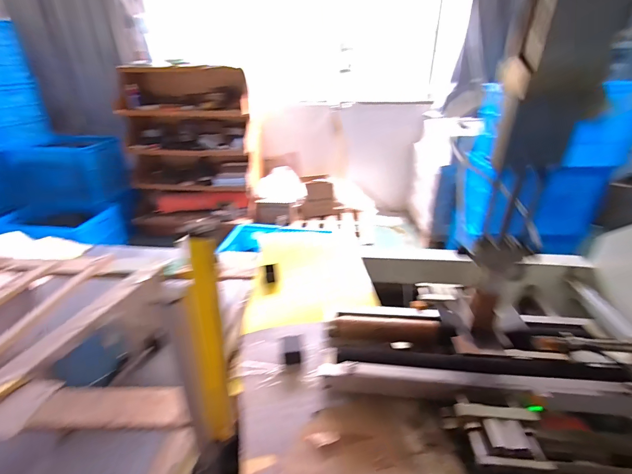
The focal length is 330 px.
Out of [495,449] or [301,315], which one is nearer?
[495,449]

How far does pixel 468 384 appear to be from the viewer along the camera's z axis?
1.882ft

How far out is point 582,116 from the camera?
0.434 metres

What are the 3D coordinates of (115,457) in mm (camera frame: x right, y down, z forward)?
(-432, 477, 687)

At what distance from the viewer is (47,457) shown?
674mm

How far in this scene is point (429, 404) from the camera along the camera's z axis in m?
0.570

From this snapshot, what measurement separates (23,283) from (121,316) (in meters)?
0.400

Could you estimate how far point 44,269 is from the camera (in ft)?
3.612

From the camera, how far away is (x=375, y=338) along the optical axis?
0.716 metres

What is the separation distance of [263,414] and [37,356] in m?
0.556

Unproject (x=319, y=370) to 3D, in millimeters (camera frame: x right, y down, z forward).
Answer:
(6, 249, 606)

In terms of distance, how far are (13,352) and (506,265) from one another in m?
1.401

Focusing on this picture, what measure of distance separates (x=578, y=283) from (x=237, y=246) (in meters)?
2.077

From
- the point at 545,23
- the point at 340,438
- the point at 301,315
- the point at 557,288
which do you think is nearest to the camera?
the point at 545,23

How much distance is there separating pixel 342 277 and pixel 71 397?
0.674 meters

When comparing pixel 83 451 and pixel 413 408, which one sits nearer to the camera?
pixel 413 408

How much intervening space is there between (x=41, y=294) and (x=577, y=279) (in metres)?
1.735

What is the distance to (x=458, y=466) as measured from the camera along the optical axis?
498 millimetres

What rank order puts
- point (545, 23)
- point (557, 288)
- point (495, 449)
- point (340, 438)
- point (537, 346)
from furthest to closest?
point (557, 288), point (537, 346), point (340, 438), point (495, 449), point (545, 23)

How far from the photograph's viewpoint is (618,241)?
0.950m

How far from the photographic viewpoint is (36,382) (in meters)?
0.649

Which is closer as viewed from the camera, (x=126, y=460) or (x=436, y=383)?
(x=436, y=383)

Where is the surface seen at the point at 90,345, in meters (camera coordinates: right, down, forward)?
(-0.553, 0.268, 0.787)
